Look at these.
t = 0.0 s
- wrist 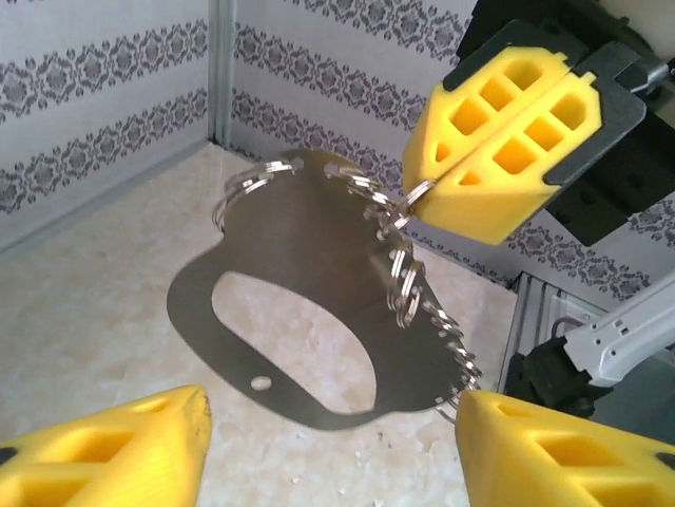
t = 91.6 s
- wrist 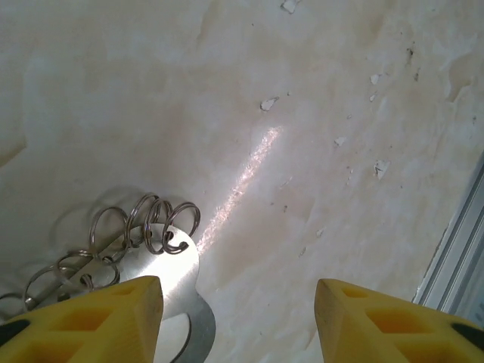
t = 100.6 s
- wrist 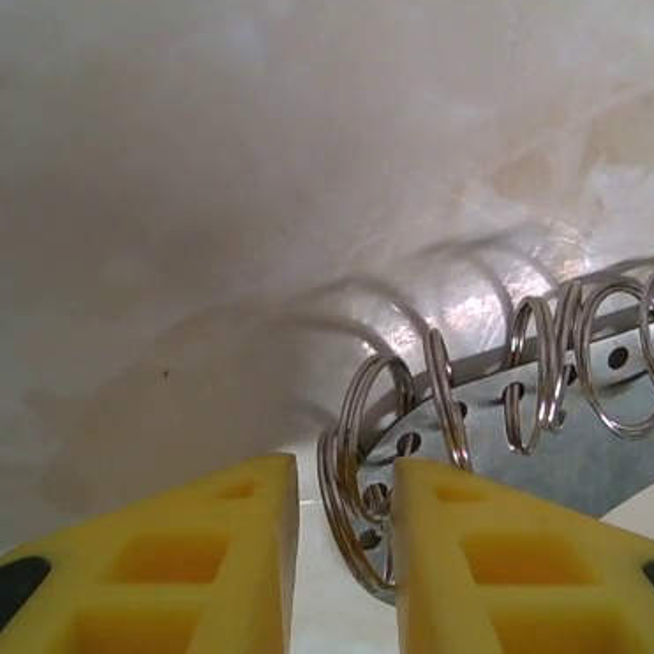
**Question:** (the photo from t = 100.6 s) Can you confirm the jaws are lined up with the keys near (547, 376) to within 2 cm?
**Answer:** nope

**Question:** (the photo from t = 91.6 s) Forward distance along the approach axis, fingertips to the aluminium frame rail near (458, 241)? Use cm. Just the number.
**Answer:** 14.0

